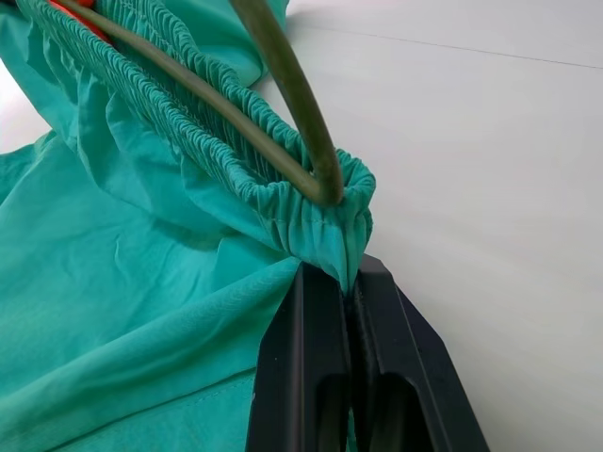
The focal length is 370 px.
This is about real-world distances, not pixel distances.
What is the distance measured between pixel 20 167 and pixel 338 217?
279mm

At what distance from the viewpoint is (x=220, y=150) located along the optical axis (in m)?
0.087

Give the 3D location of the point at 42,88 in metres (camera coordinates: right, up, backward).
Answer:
(-0.144, 0.078, -0.209)

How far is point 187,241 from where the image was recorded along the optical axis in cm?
16.8

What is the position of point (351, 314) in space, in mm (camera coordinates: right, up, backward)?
(10, -17, -70)

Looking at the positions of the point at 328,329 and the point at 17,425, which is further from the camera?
the point at 17,425

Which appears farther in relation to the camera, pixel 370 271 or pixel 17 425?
pixel 17 425

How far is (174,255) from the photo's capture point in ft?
0.551

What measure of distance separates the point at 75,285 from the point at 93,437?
0.286 ft

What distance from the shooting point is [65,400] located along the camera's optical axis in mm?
109

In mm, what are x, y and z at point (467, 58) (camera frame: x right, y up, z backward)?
(122, 120, -264)

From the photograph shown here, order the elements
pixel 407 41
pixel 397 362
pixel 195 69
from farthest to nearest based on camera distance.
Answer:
pixel 407 41 > pixel 195 69 > pixel 397 362

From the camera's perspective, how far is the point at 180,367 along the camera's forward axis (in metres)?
0.108

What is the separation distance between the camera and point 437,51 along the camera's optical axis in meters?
0.277

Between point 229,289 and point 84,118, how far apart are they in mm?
137

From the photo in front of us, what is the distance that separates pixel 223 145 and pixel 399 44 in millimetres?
258

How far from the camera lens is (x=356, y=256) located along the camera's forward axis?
0.071 m

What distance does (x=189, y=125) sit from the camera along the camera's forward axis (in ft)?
0.311

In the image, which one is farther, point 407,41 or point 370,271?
point 407,41

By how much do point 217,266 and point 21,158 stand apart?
222mm

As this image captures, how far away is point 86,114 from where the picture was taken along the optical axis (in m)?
0.178

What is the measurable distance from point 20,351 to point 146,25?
140 millimetres

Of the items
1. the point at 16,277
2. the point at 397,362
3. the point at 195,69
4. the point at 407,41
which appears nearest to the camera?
the point at 397,362
